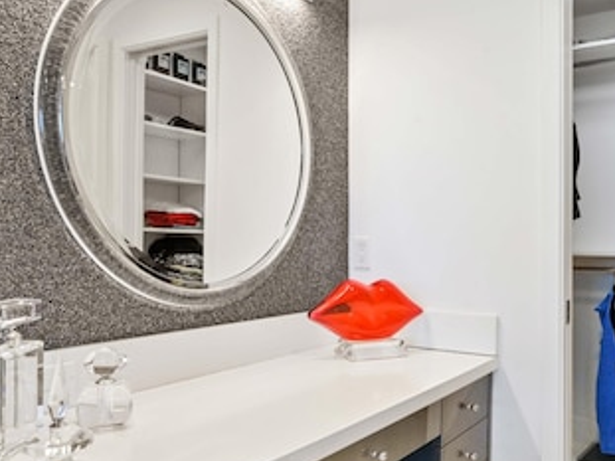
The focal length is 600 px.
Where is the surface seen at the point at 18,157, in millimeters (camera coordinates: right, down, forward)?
(-611, -156, 1376)

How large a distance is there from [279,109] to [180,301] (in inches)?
28.4

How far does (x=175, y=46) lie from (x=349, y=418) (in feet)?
3.57

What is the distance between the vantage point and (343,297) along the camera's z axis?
190cm

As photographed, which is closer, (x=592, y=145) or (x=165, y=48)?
(x=165, y=48)

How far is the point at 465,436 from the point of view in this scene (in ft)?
5.78

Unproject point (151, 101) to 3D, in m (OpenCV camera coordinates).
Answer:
(-0.40, -0.33, 1.63)

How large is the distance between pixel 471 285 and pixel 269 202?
73 centimetres

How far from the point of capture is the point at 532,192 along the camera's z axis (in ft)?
6.01

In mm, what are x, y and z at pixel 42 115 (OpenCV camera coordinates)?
(-574, -251, 1405)

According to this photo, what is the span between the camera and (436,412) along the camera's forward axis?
161 centimetres

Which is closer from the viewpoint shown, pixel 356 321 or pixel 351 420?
pixel 351 420

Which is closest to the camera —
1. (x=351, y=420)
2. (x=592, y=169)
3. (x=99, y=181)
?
(x=351, y=420)

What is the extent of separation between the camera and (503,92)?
1.91m

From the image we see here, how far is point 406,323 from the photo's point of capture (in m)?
1.93

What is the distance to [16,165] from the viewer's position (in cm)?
137

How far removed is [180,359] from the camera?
1.64 m

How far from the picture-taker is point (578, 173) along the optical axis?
3.15m

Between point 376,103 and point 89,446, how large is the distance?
1540 mm

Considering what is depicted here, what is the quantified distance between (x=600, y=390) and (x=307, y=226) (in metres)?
1.74

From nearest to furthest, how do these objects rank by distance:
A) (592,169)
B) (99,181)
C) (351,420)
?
(351,420) < (99,181) < (592,169)

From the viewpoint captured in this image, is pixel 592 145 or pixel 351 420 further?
pixel 592 145

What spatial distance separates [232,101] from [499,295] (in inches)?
41.1
